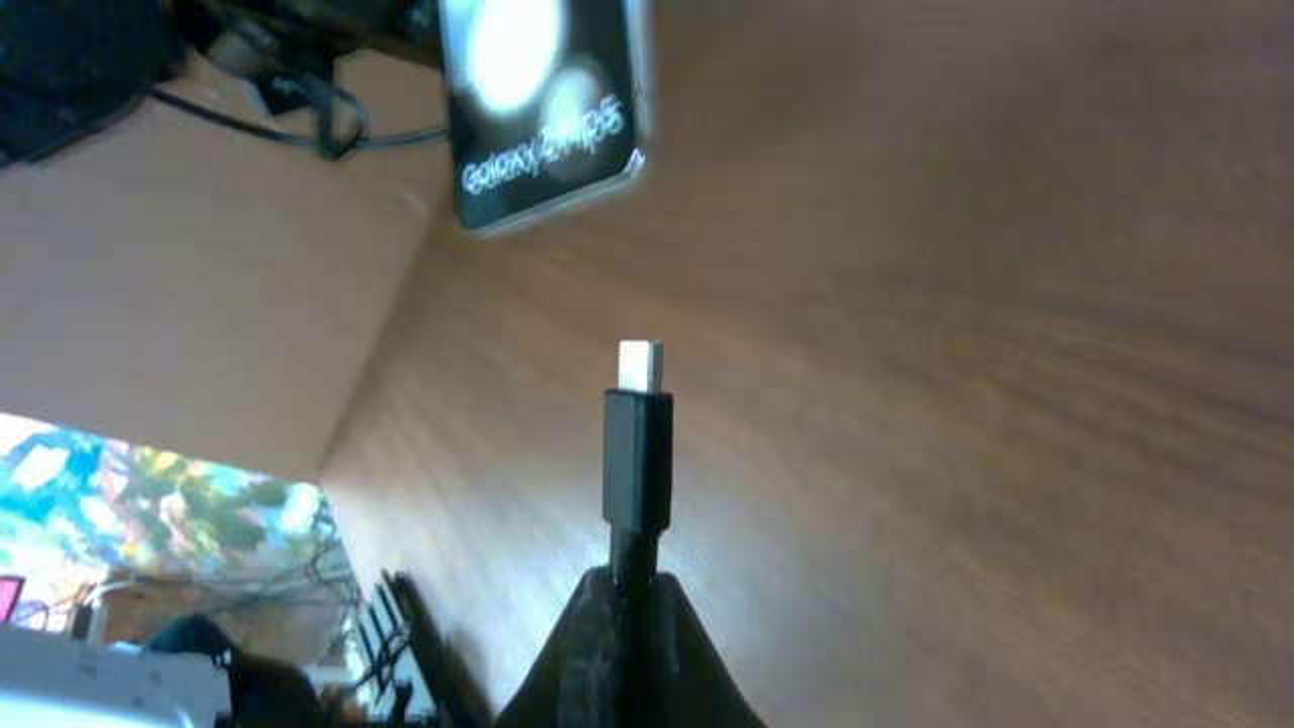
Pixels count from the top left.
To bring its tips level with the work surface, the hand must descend 20.2 cm.
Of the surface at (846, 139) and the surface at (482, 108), the surface at (846, 139) is lower.
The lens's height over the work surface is 27.2 cm.
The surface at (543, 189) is 20.4 cm above the work surface.
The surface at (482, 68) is 22.2 cm above the work surface.
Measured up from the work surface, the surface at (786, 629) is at 0.0 cm.
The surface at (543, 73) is 21.5 cm above the work surface.
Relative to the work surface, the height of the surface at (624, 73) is 20.8 cm.
